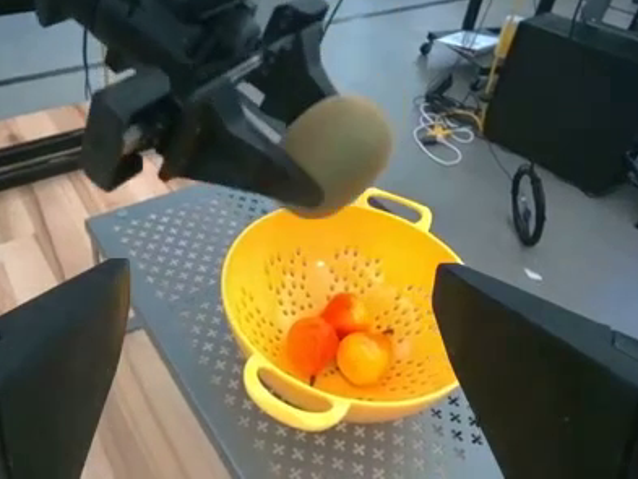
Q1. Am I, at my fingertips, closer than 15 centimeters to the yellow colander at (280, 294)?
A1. No

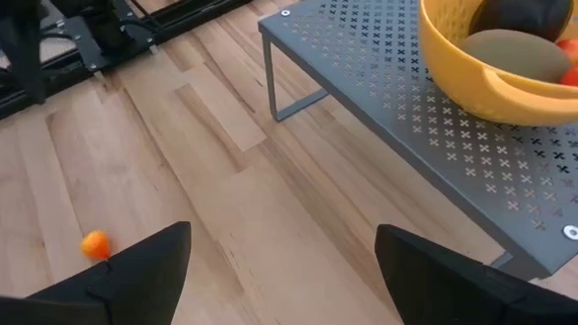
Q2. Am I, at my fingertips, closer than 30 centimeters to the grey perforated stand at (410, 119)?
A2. Yes

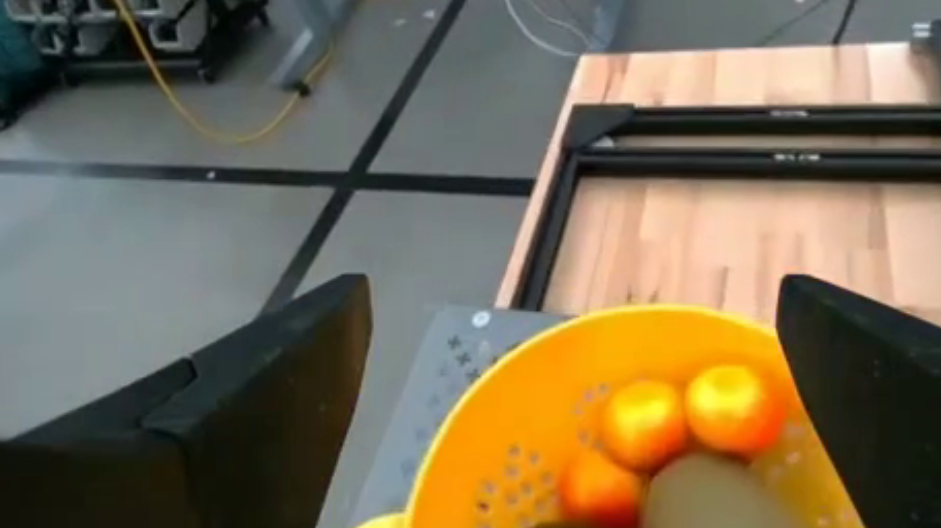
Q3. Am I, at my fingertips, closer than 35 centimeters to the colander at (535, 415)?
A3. Yes

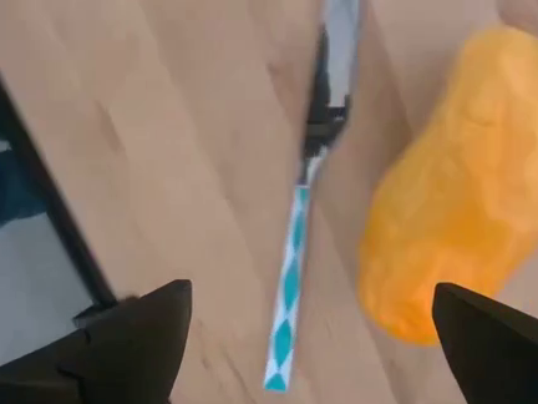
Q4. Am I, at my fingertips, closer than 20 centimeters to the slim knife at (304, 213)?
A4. Yes

